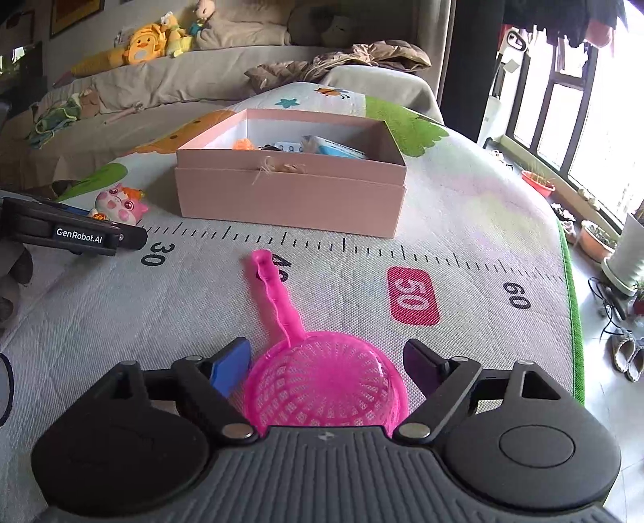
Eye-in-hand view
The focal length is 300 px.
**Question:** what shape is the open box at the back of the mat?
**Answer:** rectangular

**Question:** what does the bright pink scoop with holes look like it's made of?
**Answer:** plastic

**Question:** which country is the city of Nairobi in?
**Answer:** Nairobi is in Kenya.

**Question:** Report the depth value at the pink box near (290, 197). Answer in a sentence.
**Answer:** From the look of it, the pink box near (290, 197) is 240 mm from the camera.

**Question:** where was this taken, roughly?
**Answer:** It looks like a living room, with a sofa at the back and a bright window on the right.

